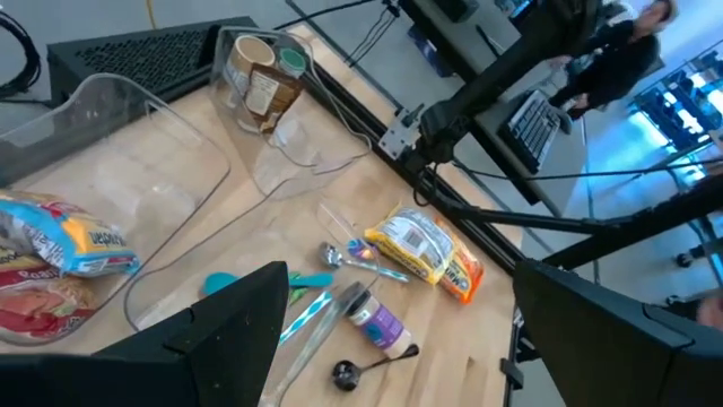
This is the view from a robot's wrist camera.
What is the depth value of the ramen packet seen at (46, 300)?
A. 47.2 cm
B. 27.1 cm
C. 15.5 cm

B.

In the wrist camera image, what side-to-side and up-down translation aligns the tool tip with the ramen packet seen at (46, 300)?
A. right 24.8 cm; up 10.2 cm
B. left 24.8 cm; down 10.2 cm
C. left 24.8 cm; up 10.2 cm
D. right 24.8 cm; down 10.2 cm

B.

